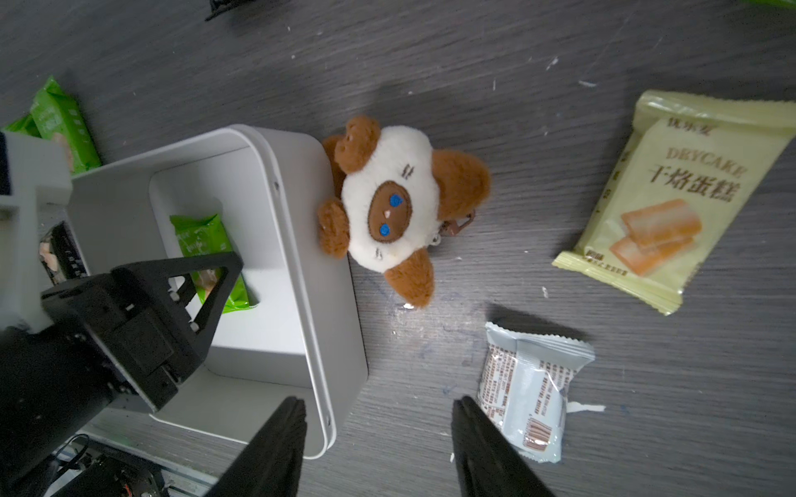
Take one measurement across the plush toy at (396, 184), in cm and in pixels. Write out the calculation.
Physical span ~ 7.0 cm
Edge pixels: (355, 260), (424, 134)
Span in the image = sqrt((424 - 355)**2 + (260 - 134)**2) = 144 px
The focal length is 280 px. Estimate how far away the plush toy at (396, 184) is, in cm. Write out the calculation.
Distance = focal length * physical span / span in the image = 280 * 7.0 / 144 = 13.6 cm
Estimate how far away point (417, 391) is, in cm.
20.6
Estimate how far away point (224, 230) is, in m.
0.222
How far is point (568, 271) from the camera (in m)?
0.151
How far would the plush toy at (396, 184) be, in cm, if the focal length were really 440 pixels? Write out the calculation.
Distance = focal length * physical span / span in the image = 440 * 7.0 / 144 = 21.4 cm
